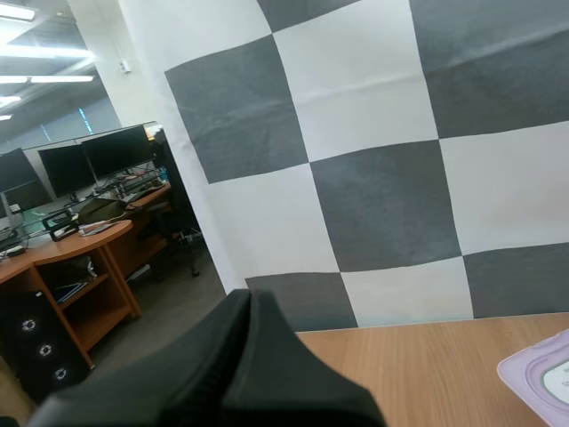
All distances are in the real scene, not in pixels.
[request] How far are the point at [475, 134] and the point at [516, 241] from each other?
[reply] Approx. 0.136 m.
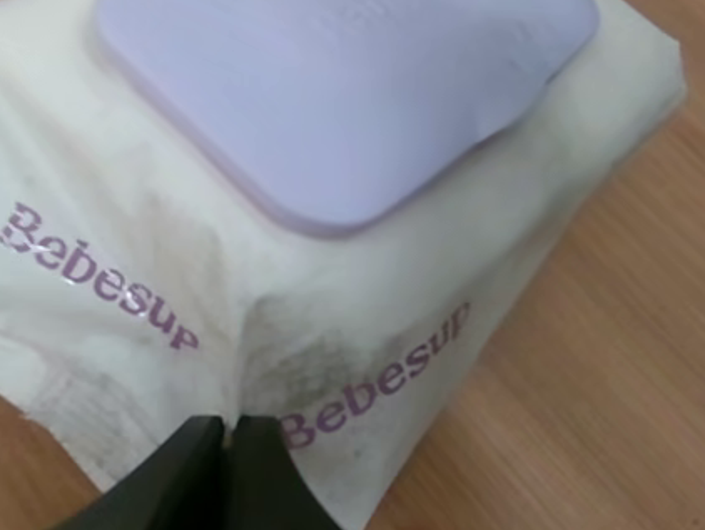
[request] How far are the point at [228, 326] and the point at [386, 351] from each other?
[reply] Approx. 0.031 m.
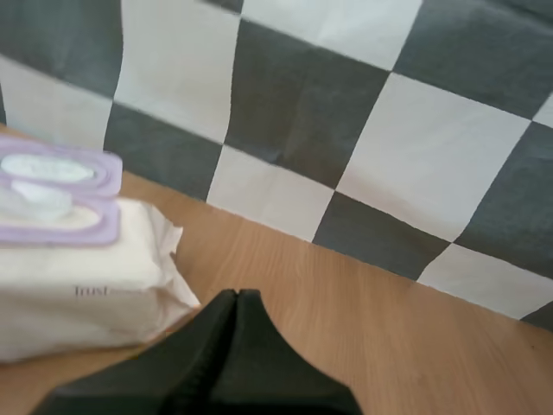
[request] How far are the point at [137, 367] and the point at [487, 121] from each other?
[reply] Approx. 0.391 m.
